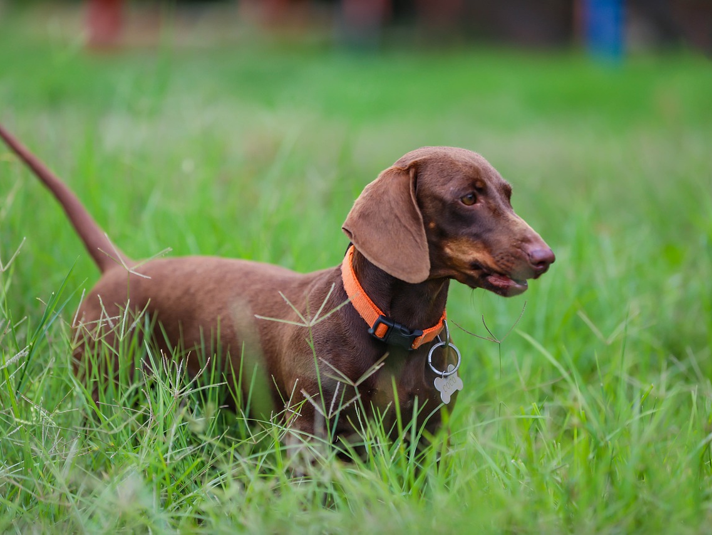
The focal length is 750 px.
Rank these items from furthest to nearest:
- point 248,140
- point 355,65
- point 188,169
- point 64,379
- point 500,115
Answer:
point 355,65 > point 500,115 > point 248,140 > point 188,169 > point 64,379

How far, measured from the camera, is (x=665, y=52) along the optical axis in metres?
14.1

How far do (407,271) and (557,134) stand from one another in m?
6.15

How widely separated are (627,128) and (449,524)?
6.92m

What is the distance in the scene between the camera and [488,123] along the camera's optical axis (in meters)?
8.47

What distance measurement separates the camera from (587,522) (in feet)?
5.48

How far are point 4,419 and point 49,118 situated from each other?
3.27 m

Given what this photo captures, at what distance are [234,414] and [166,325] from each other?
1.25ft

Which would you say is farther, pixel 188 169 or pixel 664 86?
pixel 664 86

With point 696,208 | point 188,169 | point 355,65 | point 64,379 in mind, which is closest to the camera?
point 64,379

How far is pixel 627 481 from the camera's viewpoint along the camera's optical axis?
1.73 m

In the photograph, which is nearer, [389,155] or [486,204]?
[486,204]

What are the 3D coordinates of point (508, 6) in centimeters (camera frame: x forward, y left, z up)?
(1899, -386, 658)

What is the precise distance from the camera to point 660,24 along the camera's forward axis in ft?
53.0

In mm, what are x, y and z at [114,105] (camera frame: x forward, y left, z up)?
(4719, 1515, 1013)

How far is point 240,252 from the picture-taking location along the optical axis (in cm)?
313

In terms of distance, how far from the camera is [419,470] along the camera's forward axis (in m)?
2.28

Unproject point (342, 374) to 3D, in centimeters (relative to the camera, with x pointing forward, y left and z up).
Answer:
(203, 4, -29)

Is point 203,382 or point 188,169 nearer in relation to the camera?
point 203,382

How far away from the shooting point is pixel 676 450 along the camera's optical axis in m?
2.12

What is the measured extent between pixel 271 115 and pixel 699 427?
4941 millimetres

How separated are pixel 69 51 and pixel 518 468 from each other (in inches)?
122

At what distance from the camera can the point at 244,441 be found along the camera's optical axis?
204 centimetres
